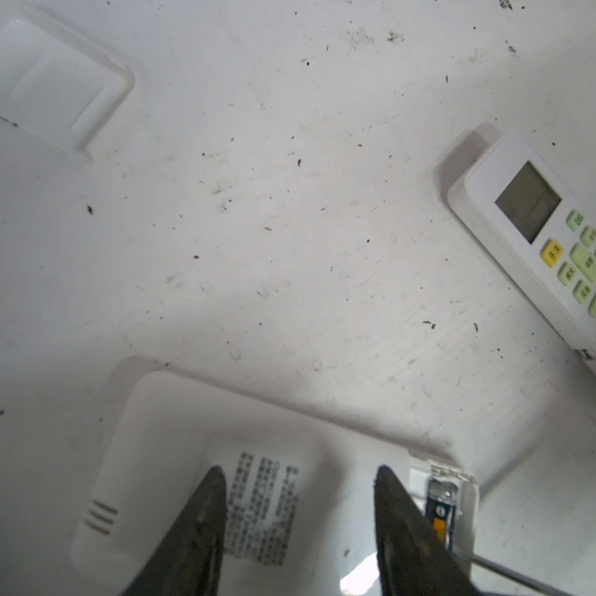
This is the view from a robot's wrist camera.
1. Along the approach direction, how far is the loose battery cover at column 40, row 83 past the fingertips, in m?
~0.082 meters
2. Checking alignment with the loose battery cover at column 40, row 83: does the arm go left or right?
Left
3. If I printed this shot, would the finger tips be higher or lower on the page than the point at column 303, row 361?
Lower
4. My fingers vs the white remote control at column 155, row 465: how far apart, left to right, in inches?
Left by 1.6 inches
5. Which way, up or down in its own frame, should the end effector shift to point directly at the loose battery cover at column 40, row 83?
Up
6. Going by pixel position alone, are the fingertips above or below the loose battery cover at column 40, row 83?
Below
